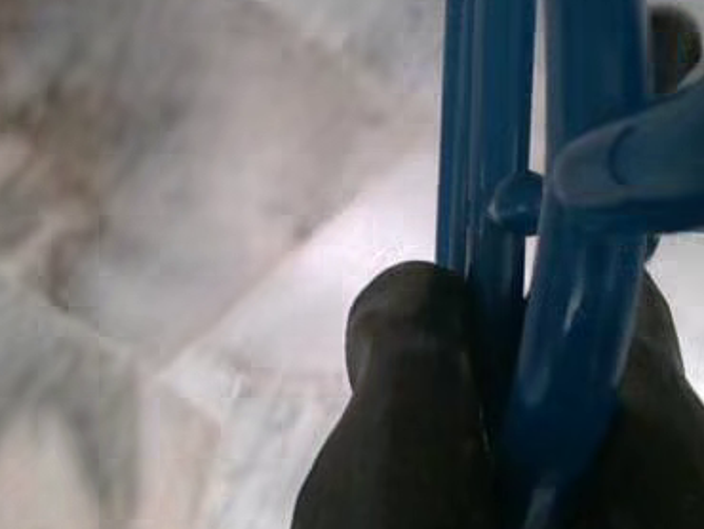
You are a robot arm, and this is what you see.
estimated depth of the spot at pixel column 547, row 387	6.3 cm
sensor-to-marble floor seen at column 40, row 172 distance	64.9 cm
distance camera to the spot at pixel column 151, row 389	66.8 cm
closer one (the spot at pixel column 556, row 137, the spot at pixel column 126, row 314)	The spot at pixel column 556, row 137
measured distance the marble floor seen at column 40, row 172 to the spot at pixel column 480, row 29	61.9 cm
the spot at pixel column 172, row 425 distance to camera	67.2 cm
